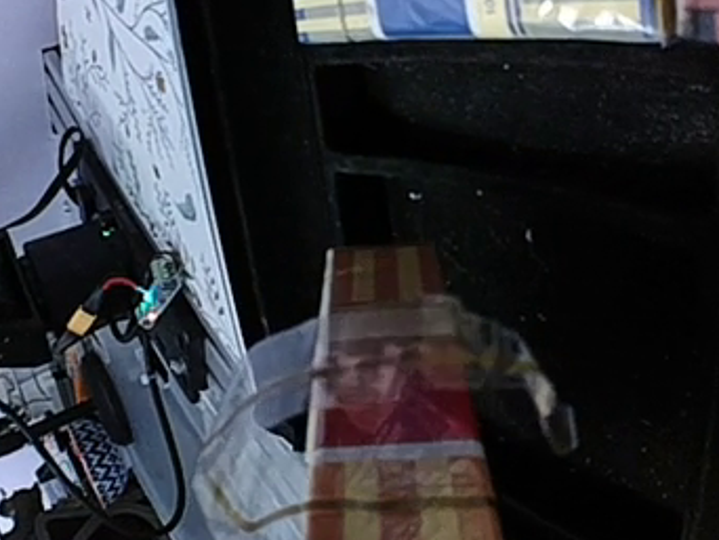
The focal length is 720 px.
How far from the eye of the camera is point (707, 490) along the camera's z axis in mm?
105

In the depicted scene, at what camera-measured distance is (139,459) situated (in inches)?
30.15

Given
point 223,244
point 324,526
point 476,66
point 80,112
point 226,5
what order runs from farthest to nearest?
point 80,112 → point 223,244 → point 226,5 → point 476,66 → point 324,526

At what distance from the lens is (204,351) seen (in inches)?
14.99

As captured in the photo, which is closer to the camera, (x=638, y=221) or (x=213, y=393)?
(x=638, y=221)

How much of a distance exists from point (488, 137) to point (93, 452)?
0.779m

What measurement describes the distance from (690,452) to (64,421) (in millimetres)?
799

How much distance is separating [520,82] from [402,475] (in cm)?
7.9

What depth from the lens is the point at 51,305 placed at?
0.391m

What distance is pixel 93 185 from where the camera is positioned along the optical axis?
0.448 meters

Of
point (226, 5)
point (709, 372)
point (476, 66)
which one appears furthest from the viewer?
point (226, 5)

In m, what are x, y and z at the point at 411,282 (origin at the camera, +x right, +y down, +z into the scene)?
(0.009, 0.002, 0.124)

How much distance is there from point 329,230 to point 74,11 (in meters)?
0.307

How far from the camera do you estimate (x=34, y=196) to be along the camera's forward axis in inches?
25.05

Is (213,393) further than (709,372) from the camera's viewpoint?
Yes

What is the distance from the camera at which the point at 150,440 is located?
65.4 centimetres

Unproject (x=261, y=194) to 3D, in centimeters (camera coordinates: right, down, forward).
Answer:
(-2.8, -2.1, 20.4)

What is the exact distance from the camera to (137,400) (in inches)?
24.26

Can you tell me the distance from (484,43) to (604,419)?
0.077 metres

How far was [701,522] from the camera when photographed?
108 millimetres

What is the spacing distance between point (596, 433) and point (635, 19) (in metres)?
0.088

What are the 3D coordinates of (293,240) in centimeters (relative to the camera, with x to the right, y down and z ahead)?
(-1.9, -0.9, 20.9)

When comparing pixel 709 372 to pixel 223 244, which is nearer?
pixel 709 372
